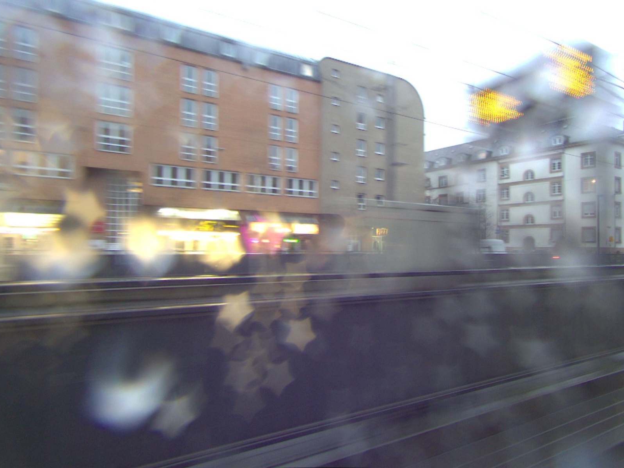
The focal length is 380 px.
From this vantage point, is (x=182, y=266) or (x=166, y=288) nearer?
(x=166, y=288)

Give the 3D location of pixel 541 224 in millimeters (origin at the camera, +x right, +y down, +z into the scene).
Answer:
(33005, -1382, 53875)

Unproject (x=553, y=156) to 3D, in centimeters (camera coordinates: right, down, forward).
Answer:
(3396, -1052, 5278)

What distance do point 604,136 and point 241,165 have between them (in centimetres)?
3267

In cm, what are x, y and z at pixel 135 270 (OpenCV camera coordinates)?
(-585, 115, 1297)

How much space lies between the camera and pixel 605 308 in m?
3.73

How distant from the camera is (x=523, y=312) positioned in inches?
122

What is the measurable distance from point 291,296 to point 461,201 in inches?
302

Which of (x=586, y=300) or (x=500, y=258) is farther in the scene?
(x=586, y=300)

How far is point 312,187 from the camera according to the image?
38256mm

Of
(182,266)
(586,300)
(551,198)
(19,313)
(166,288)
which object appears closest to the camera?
(586,300)

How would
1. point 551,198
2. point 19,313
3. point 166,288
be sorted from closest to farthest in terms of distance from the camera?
point 19,313
point 166,288
point 551,198

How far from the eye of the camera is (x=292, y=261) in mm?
15488

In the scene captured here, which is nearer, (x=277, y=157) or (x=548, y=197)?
(x=277, y=157)

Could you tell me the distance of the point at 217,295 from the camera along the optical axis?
1080 cm

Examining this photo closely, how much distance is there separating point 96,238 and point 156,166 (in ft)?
25.6

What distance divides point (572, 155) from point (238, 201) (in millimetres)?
45547

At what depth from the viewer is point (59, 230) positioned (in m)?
30.9

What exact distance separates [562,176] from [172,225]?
5108cm

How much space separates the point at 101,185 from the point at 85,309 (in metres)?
25.7

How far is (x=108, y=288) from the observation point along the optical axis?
9.64 m

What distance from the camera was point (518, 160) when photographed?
5647 cm

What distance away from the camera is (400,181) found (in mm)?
42596
